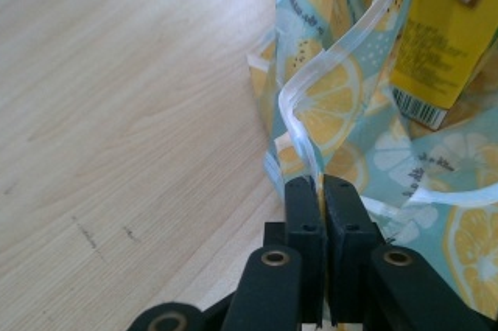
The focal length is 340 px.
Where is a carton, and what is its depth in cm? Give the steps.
Position in the image: (452, 52)
Opposite edges: (406, 20), (478, 66)
Apparent size = √((478 - 406)² + (66 - 20)²) = 85 px
True size ≈ 4.3 cm
Depth = focal length · true size / apparent size = 340 · 4.3 / 85 = 17.2 cm
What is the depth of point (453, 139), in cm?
21.2
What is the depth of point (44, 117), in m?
0.258
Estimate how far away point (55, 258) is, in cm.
21.0
